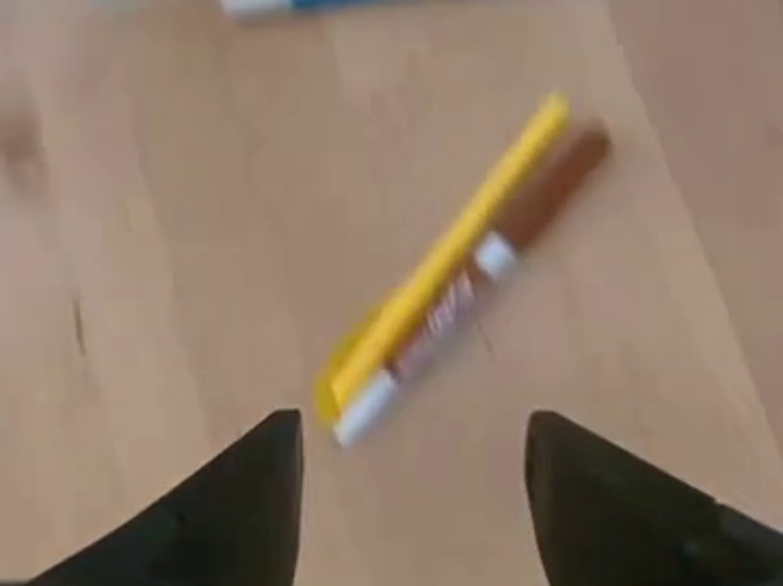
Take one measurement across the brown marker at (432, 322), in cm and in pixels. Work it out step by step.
Physical size: about 13.7 cm
Opposite edges: (335, 432), (604, 130)
Size in the image = sqrt((604 - 335)^2 + (432 - 130)^2) = 404 px
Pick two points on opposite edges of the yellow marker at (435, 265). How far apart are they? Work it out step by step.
Physical size: about 13.6 cm
Opposite edges: (317, 407), (568, 107)
Size in the image = sqrt((568 - 317)^2 + (407 - 107)^2) = 391 px
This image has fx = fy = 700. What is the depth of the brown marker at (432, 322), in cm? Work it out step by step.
Depth = focal length * physical size / size in the image = 700 * 13.7 / 404 = 23.7 cm
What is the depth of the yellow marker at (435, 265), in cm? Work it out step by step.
Depth = focal length * physical size / size in the image = 700 * 13.6 / 391 = 24.3 cm
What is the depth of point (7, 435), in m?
0.313
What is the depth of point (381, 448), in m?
0.253
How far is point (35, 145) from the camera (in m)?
0.317
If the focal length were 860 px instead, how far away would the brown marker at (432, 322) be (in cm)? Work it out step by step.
Depth = focal length * physical size / size in the image = 860 * 13.7 / 404 = 29.2 cm
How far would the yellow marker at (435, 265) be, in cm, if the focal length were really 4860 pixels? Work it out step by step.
Depth = focal length * physical size / size in the image = 4860 * 13.6 / 391 = 169.0 cm
